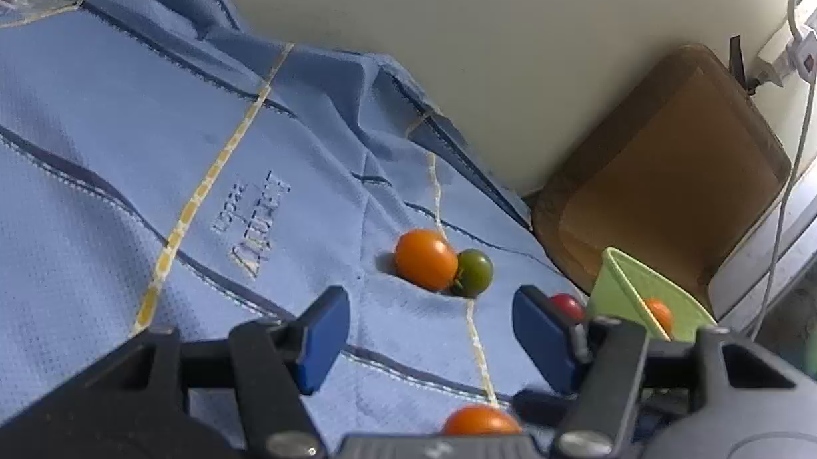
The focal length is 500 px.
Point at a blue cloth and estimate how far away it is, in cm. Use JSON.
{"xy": [54, 146], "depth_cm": 15.4}
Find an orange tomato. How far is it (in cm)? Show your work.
Pixel: (424, 257)
Edge pixels: (396, 248), (457, 269)
Size in pixels = √((457 − 396)² + (269 − 248)²) = 65 px
Physical size ≈ 3.4 cm
Depth = focal length × physical size ÷ size in pixels = 500 × 3.4 ÷ 65 = 26.2 cm
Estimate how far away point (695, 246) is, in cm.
61.5
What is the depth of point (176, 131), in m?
0.228
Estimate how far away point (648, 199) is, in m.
0.540
